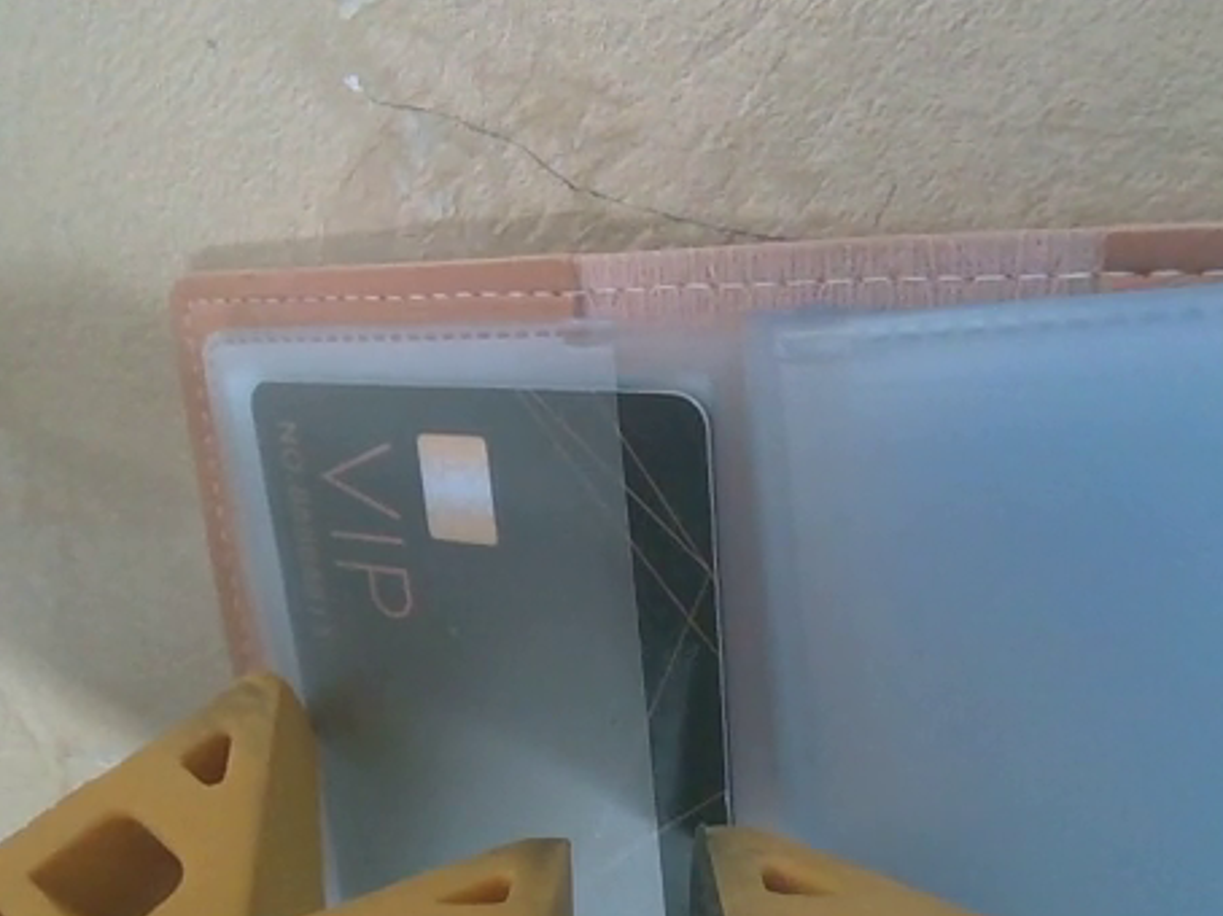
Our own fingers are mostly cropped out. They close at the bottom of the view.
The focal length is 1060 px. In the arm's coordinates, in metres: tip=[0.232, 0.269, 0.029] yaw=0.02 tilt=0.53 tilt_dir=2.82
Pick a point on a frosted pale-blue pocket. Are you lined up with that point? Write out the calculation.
Frosted pale-blue pocket: at (1124, 639)
Spot straight below the gripper: (695, 817)
Error right in the image ≈ 0.036 m
Error up in the image ≈ 0.025 m
Image right, in the arm's axes = (cos(yaw), sin(yaw)) = (cos(0.02), sin(0.02)) = (1.000, 0.020)
Image up, in the arm's axes = (-sin(yaw), cos(yaw)) = (-0.020, 1.000)
Move = error right · image right + error up · image up = 0.036 · (1.000, 0.020) + 0.025 · (-0.020, 1.000) = (0.035, 0.026) m
Goal = tip + move = (0.232, 0.269) + (0.035, 0.026) = (0.267, 0.295) m
Distance to move = √(0.035² + 0.026²) = 0.044 m
Lined up (within 0.02 m)? 0.044 ≥ 0.02, so no
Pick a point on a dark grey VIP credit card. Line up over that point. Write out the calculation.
Dark grey VIP credit card: at (491, 599)
Spot straight below the gripper: (695, 817)
Error right in the image ≈ -0.022 m
Error up in the image ≈ 0.019 m
Image right, in the arm's axes = (cos(yaw), sin(yaw)) = (cos(0.02), sin(0.02)) = (1.000, 0.020)
Image up, in the arm's axes = (-sin(yaw), cos(yaw)) = (-0.020, 1.000)
Move = error right · image right + error up · image up = -0.022 · (1.000, 0.020) + 0.019 · (-0.020, 1.000) = (-0.022, 0.019) m
Goal = tip + move = (0.232, 0.269) + (-0.022, 0.019) = (0.210, 0.288) m
Distance to move = √((-0.022)² + 0.019²) = 0.029 m
Lined up already (within 0.02 m)? 0.029 ≥ 0.02, so no
